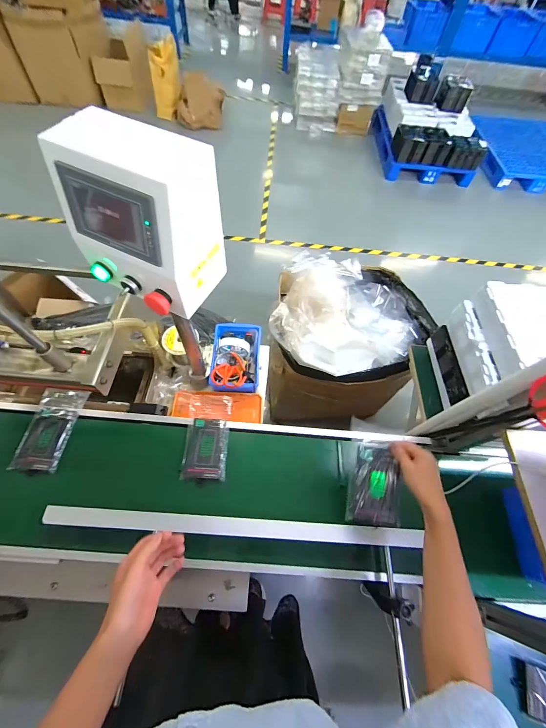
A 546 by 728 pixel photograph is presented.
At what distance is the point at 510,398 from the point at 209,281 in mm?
591

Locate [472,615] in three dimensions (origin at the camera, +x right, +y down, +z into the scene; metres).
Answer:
(0.259, 0.325, 0.380)

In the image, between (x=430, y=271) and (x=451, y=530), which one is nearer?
(x=451, y=530)

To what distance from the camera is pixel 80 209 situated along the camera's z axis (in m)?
0.38

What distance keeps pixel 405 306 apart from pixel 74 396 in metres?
1.15

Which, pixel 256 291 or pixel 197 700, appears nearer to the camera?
pixel 197 700

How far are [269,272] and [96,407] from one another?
5.506 ft

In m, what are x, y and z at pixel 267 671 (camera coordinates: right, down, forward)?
(-0.009, 0.498, 0.475)

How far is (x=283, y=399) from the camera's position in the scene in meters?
1.44

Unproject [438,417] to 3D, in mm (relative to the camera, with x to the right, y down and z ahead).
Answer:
(403, 130, 714)

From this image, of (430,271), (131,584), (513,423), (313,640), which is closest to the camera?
(131,584)

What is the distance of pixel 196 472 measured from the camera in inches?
24.73

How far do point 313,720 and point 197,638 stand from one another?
0.43 metres

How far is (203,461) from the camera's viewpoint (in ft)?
2.13

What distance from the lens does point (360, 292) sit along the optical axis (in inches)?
49.47

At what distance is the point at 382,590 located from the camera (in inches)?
22.16

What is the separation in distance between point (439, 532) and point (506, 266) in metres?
2.22

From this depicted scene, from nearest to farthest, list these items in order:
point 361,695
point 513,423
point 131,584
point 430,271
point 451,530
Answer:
point 131,584, point 451,530, point 513,423, point 361,695, point 430,271

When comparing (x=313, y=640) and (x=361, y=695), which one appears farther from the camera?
(x=313, y=640)

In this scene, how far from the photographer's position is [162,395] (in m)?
0.80

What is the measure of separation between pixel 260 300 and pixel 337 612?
6.011 feet

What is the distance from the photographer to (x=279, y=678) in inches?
18.45

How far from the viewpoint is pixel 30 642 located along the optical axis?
3.406 ft
